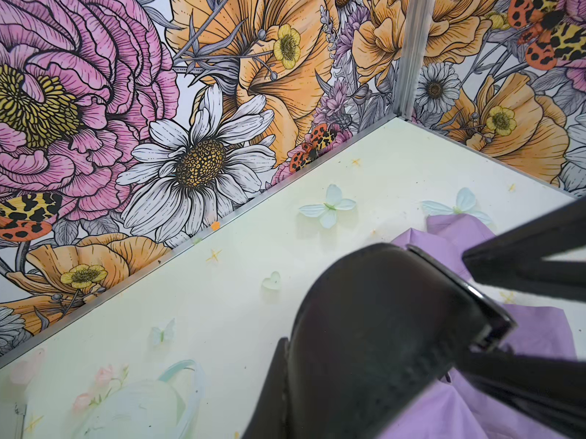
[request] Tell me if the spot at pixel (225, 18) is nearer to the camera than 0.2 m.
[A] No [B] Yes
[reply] A
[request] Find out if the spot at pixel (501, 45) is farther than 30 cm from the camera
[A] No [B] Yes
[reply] B
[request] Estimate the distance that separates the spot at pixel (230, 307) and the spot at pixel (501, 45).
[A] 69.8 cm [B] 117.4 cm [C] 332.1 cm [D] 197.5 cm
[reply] A
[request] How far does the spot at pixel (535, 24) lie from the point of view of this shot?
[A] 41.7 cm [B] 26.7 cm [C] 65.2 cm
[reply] A
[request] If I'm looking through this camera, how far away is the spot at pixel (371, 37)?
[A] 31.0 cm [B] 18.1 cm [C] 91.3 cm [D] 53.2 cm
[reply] D
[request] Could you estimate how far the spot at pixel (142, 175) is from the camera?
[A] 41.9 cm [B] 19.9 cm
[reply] A
